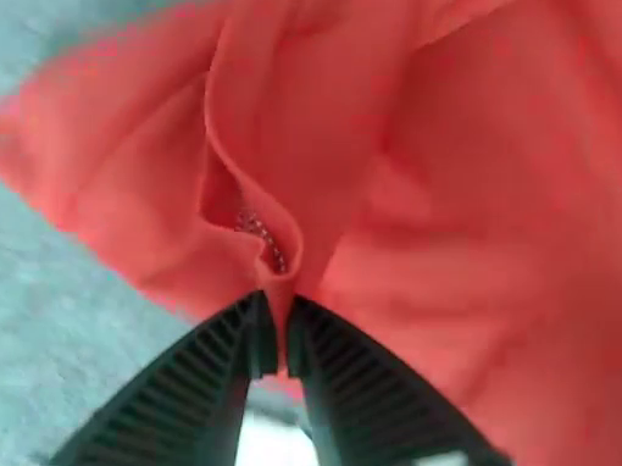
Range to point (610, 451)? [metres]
0.191
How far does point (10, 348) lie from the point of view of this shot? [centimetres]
24.6
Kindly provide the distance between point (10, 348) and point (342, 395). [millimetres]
205
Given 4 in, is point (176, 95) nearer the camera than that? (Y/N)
N
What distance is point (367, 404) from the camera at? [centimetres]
9.4
